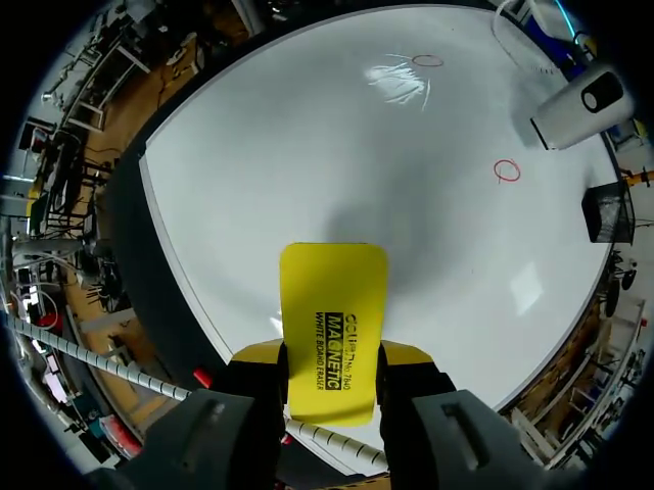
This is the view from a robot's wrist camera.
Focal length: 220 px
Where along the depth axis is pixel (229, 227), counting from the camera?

I'd say 18.5 centimetres.

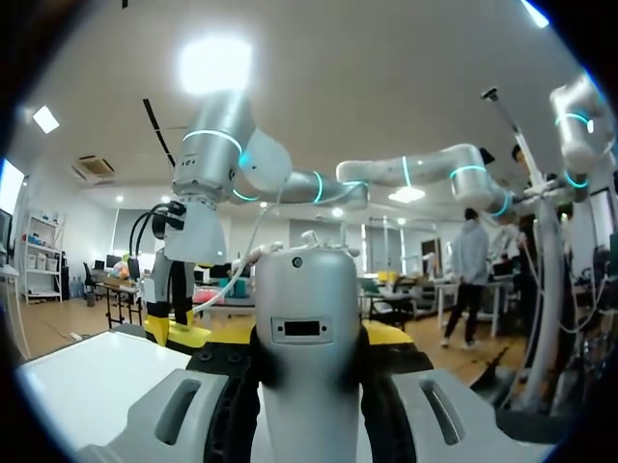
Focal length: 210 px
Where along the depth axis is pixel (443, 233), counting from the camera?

I'd say 456.5 centimetres.

